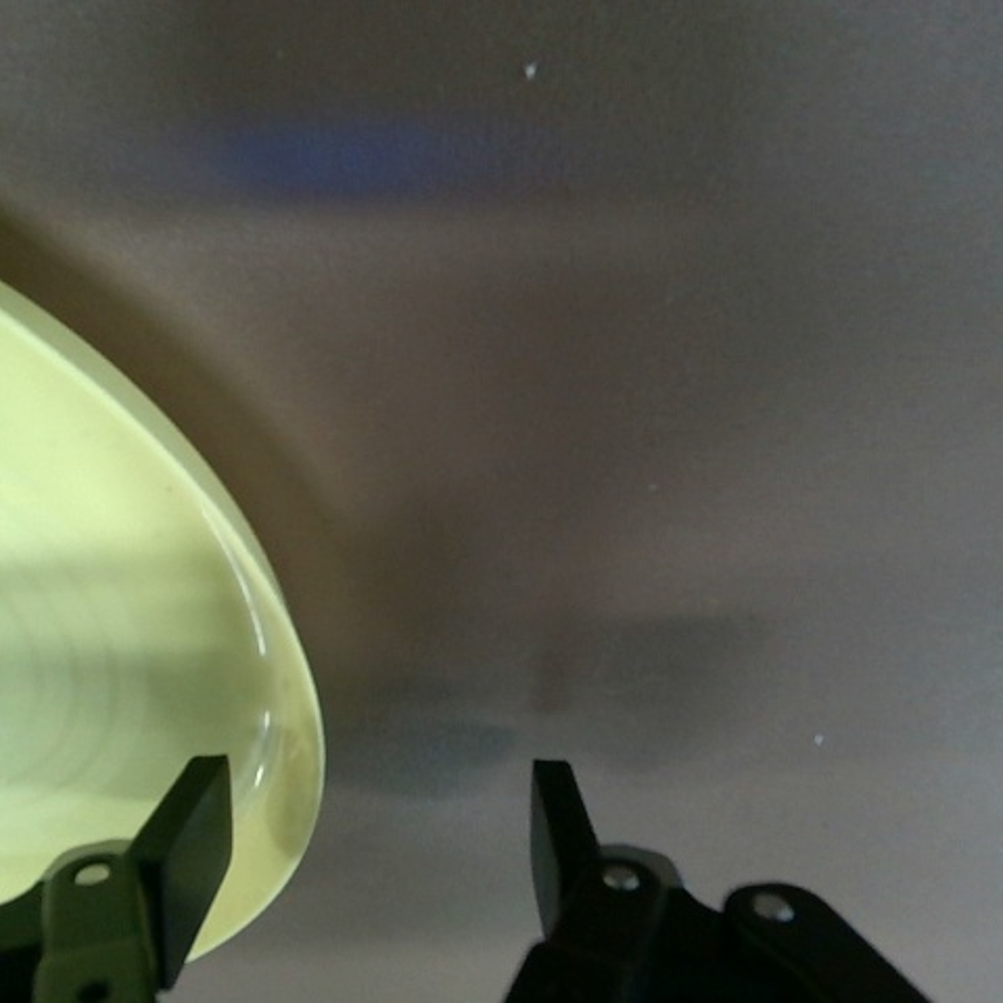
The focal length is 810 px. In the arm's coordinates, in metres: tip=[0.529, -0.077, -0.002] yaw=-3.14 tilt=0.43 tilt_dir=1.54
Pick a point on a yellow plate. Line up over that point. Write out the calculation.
Yellow plate: at (28, 615)
Spot straight below the gripper: (388, 773)
Offset right in the picture ~ -0.063 m
Offset up in the picture ~ 0.044 m
Picture right, in the arm's axes = (cos(yaw), sin(yaw)) = (cos(-3.14), sin(-3.14)) = (-1.000, -0.002)
Picture up, in the arm's axes = (-sin(yaw), cos(yaw)) = (0.002, -1.000)
Move = offset right * picture right + offset up * picture up = -0.063 * (-1.000, -0.002) + 0.044 * (0.002, -1.000) = (0.063, -0.044) m
Target = tip + move = (0.529, -0.077) + (0.063, -0.044) = (0.592, -0.121) m
Length of the move = sqrt(0.063**2 + (-0.044)**2) = 0.077 m
Lined up already (within 0.02 m)? 0.077 >= 0.02, so no
